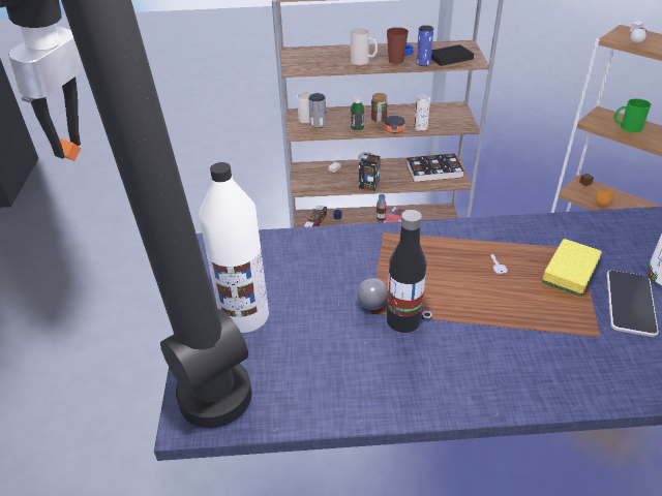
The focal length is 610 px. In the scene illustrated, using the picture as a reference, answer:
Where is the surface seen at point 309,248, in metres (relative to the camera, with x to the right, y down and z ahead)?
(-0.043, 0.001, 1.234)

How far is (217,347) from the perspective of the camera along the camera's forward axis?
2.791 feet

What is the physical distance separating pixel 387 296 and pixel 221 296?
288 mm

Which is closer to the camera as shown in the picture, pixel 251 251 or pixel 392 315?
pixel 251 251

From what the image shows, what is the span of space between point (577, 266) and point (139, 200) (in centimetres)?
80.6

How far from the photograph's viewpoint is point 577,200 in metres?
2.361

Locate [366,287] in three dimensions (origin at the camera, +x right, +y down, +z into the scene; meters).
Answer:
(0.062, 0.070, 1.065)

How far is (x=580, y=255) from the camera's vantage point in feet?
3.779

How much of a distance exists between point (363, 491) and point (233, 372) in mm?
1042

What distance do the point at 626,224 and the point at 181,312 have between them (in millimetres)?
947

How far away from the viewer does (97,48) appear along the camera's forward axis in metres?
0.606

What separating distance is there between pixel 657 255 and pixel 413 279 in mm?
486

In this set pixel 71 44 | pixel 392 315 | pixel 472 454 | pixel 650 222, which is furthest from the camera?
pixel 472 454

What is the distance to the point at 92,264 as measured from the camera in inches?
103.87

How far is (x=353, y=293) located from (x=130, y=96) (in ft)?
1.980

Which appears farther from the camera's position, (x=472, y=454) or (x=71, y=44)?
(x=472, y=454)

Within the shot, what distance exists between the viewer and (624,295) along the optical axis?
43.31 inches

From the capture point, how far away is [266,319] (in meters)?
1.082

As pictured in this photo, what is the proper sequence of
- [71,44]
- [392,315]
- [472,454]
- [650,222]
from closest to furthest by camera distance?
1. [71,44]
2. [392,315]
3. [650,222]
4. [472,454]

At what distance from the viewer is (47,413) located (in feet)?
6.727

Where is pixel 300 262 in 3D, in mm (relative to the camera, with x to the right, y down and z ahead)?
(-60, 30, 1201)

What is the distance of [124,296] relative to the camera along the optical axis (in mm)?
2480
